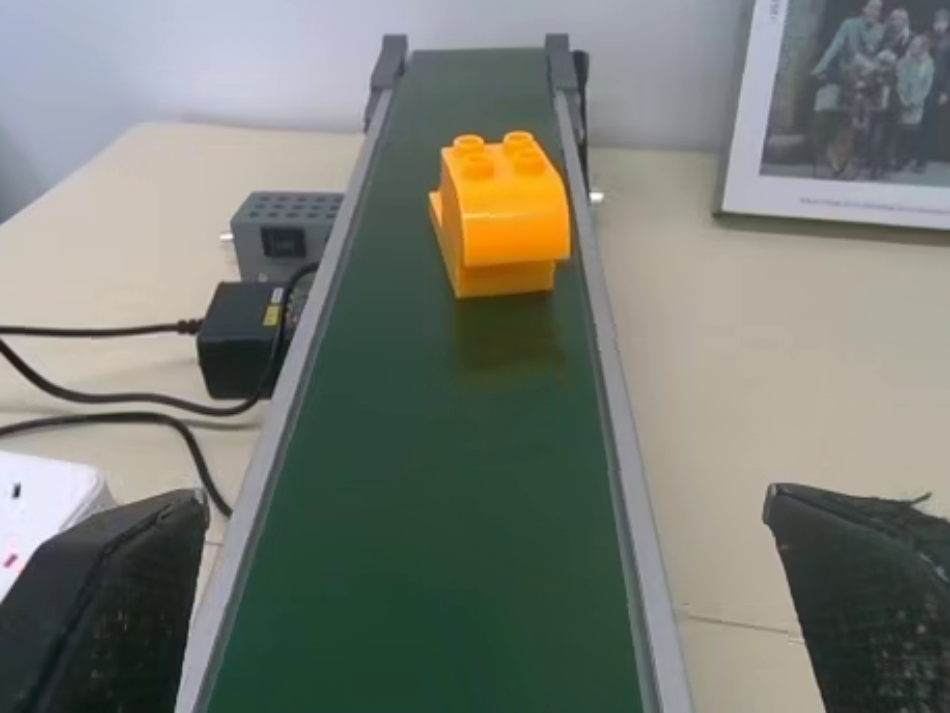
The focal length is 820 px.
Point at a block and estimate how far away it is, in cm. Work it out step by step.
Pixel: (500, 212)
Opposite edges: (494, 141), (507, 296)
Size in pixels = √((507 − 494)² + (296 − 141)²) = 156 px
Real size ≈ 5.3 cm
Depth = focal length × real size / size in pixels = 820 × 5.3 / 156 = 27.9 cm
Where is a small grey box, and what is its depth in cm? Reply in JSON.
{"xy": [276, 220], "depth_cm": 43.0}
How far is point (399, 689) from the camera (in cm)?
16.0
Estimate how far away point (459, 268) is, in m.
0.27
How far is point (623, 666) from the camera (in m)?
0.16
